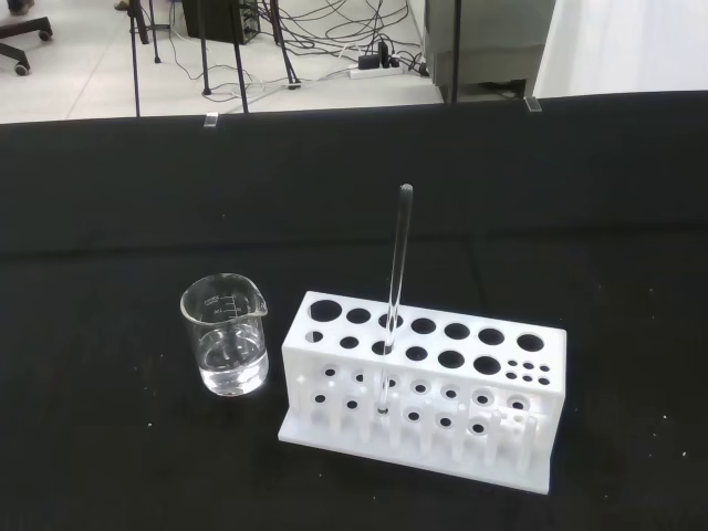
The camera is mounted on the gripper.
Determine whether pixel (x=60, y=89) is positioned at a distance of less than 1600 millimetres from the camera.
nope
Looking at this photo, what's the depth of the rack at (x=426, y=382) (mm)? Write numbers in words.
five hundred forty-three millimetres
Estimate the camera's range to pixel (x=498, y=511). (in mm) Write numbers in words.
five hundred thirty-nine millimetres
